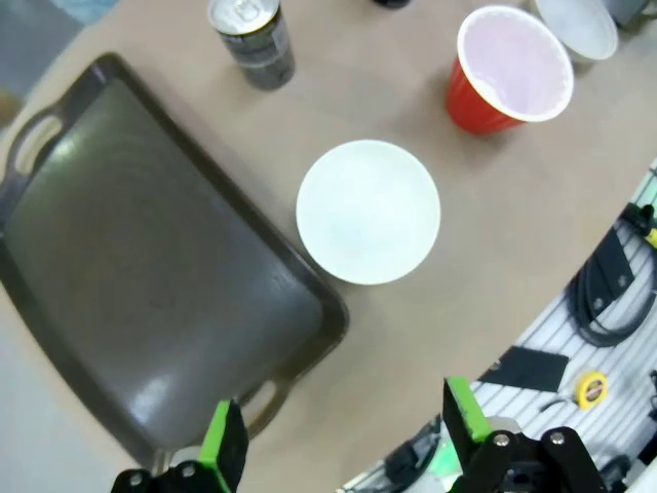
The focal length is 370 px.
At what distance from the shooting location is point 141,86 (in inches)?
12.07

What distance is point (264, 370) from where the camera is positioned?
33.6cm

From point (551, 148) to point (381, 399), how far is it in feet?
1.01

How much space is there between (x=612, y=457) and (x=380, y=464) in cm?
47.6

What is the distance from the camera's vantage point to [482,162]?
1.085 ft

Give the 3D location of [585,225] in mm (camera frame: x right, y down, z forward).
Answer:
(274, -29, 330)

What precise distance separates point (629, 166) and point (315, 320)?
0.40 metres

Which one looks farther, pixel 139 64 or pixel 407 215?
pixel 139 64

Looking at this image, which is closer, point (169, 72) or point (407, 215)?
point (407, 215)

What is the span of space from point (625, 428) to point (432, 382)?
0.52 metres

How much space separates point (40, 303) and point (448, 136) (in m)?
0.48

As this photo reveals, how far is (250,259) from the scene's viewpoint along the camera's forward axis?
333 mm

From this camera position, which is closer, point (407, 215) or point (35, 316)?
point (407, 215)

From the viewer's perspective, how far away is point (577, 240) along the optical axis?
0.33 m

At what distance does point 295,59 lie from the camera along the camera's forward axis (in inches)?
12.98

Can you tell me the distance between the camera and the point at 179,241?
33.3 cm

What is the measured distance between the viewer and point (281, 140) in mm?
332

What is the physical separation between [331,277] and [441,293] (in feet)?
0.34

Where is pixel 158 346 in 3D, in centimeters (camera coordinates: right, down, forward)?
(-16.8, 9.4, 33.5)

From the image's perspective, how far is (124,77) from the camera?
322mm

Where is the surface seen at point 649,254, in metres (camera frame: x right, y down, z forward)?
(0.551, 0.003, 0.467)
